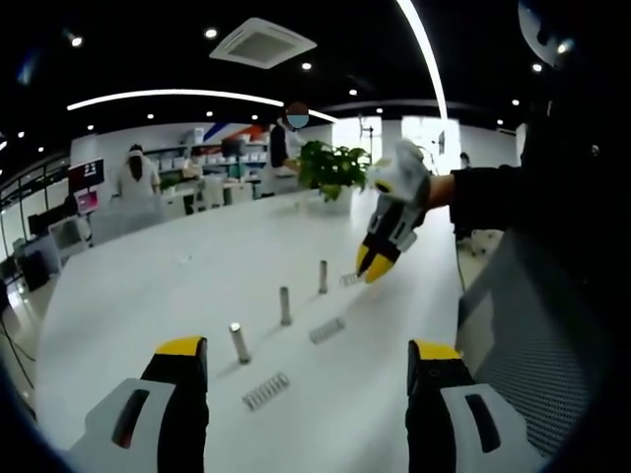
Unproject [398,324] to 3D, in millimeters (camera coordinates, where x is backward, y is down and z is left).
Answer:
(-267, 117, -125)

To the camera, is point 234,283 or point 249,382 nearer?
point 249,382

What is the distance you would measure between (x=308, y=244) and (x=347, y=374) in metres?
0.401

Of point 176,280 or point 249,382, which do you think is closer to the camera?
point 249,382

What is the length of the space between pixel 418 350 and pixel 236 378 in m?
0.197

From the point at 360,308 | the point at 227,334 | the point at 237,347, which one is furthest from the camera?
the point at 360,308

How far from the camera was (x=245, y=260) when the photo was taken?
0.479 m

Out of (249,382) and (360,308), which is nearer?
(249,382)

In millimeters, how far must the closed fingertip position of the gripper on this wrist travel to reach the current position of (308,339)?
151

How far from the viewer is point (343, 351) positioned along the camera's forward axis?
231mm

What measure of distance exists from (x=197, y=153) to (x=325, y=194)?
4254 mm

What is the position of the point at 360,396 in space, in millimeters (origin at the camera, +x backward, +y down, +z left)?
(-167, 156, -49)

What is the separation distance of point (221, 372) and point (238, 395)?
0.039 metres

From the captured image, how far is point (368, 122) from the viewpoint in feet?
14.934

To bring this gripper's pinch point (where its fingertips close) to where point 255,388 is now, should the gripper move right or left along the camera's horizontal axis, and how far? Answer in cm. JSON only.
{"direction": "left", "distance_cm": 6.3}

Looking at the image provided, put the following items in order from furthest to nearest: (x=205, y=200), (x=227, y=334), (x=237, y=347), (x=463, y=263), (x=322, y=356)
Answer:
(x=205, y=200) > (x=463, y=263) > (x=227, y=334) > (x=322, y=356) > (x=237, y=347)

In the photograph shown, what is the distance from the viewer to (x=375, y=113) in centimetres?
435.4

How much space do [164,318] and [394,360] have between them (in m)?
0.348

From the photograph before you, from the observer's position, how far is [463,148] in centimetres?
340.3

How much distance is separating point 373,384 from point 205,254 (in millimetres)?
499

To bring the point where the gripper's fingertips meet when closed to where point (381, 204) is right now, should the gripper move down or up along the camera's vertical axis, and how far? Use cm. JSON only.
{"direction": "up", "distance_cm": 12.0}

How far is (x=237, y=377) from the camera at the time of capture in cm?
18.7

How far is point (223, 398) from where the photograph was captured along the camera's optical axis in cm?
15.8

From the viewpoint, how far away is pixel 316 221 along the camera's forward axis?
805 millimetres

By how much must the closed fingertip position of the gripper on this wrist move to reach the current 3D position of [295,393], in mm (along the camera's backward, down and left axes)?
(-59, 96, 21)

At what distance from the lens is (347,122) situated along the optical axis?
4.856 meters

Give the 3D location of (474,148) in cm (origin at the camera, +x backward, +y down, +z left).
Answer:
(-324.5, -214.5, -364.3)
